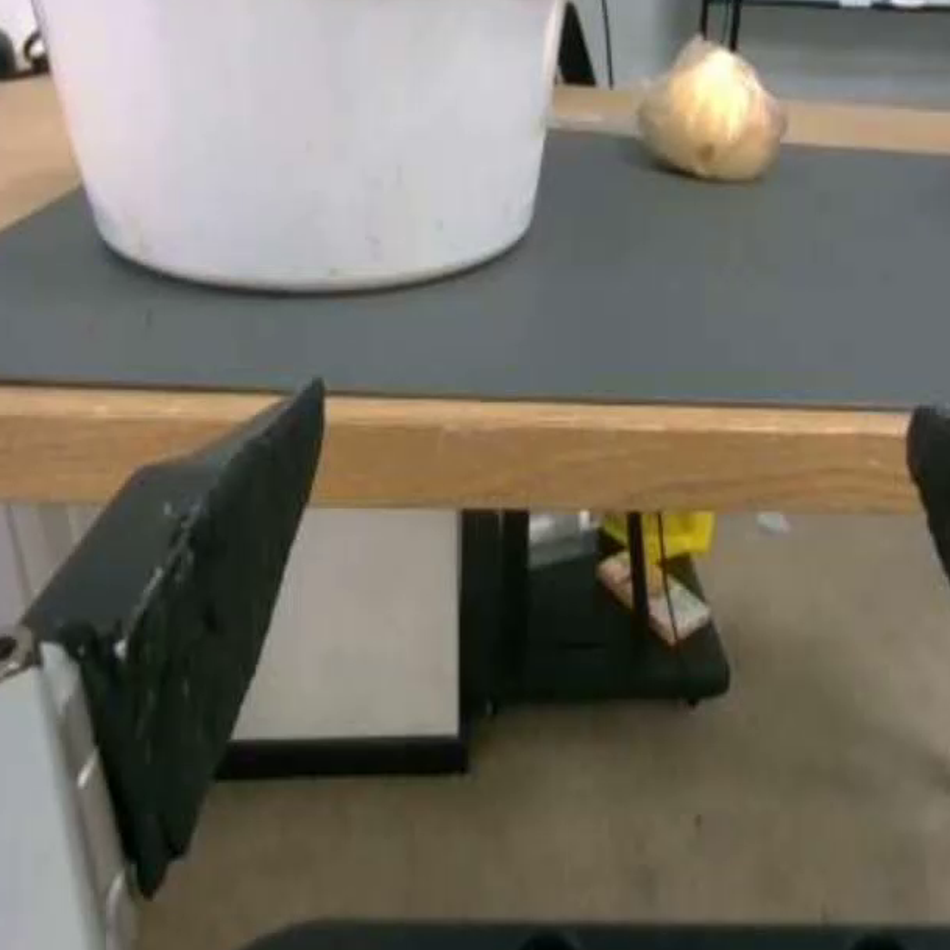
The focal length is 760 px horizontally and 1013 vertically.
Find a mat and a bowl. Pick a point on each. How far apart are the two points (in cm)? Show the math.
Mat: at (743, 287), depth ≈ 34.6 cm
Bowl: at (300, 100), depth ≈ 26.3 cm
Gap across the image ≈ 17.8 cm
Depth gap = 34.6 - 26.3 = 8.3 cm
Distance = √(gap across the image² + depth gap²) = √(17.8² + 8.3²) = 19.6 cm
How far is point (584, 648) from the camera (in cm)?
126.5
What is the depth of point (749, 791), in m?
1.145
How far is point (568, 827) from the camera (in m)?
1.081
